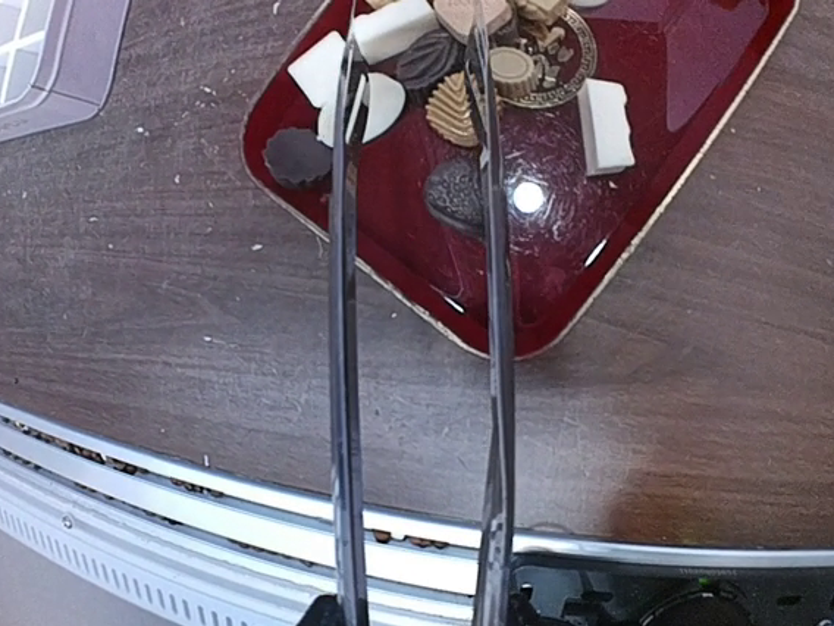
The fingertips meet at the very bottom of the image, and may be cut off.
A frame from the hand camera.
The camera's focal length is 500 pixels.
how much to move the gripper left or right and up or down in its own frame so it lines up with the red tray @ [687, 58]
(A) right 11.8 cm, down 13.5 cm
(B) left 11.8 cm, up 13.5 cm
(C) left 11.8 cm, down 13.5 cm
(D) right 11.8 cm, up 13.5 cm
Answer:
(D)
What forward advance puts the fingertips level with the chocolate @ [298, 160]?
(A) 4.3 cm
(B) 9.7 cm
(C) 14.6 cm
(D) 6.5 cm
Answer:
(C)
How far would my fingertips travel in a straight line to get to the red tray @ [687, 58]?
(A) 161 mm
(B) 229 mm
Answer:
(B)
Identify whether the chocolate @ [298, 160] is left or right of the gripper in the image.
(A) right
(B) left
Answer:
(B)
